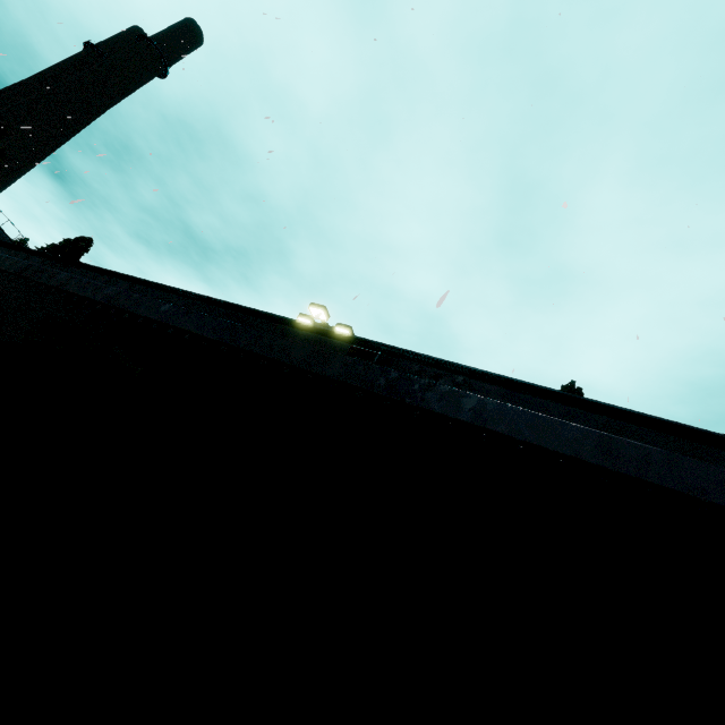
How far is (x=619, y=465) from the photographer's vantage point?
100cm

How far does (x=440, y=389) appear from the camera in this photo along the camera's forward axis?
1229mm

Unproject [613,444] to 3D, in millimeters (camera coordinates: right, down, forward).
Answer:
(710, 233, 1026)

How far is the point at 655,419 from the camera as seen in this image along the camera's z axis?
1045mm

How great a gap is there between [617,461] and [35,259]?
129 inches

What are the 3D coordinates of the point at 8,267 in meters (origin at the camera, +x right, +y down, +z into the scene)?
(-2.22, -0.59, 2.28)

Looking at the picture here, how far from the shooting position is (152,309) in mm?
1767

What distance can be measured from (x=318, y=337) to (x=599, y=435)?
1.04 meters

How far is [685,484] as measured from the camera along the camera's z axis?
0.94 metres

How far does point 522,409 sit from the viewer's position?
113cm

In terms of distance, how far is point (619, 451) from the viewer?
39.9 inches

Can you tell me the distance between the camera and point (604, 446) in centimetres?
103

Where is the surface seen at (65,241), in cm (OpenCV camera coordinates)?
(-2971, -1205, 3622)

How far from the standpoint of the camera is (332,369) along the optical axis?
136 centimetres
